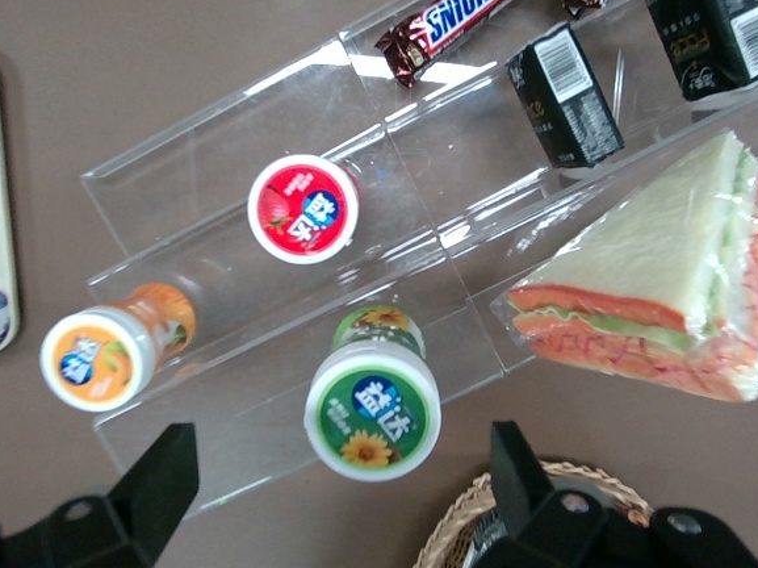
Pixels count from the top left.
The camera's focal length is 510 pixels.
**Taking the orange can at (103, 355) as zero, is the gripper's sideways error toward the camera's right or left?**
Right

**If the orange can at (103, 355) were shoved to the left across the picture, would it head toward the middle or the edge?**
The edge

